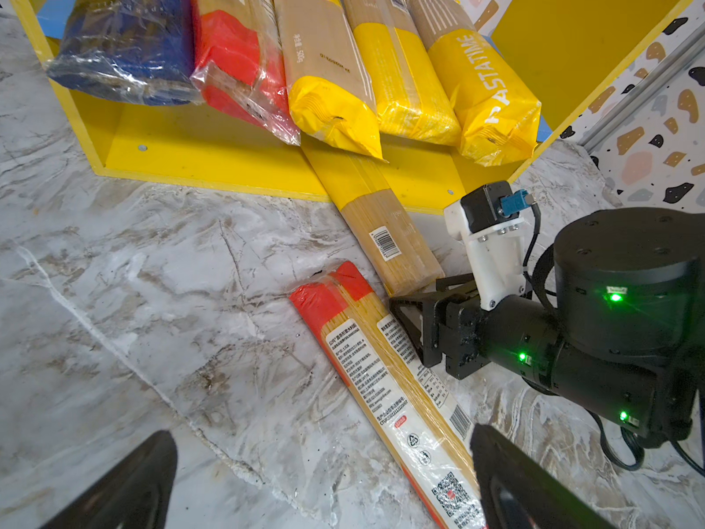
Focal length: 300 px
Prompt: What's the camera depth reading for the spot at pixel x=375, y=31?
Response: ~30.0 cm.

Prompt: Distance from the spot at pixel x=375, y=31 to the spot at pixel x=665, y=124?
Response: ~71.4 cm.

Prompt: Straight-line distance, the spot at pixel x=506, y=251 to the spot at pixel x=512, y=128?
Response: ~9.7 cm.

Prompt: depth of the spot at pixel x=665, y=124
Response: ~67.7 cm.

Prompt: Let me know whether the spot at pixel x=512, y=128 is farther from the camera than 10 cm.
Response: Yes.

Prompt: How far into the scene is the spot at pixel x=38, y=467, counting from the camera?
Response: ~18.4 cm.

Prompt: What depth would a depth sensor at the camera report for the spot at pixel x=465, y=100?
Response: ~27.4 cm.

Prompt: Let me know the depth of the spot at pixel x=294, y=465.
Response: ~24.0 cm.

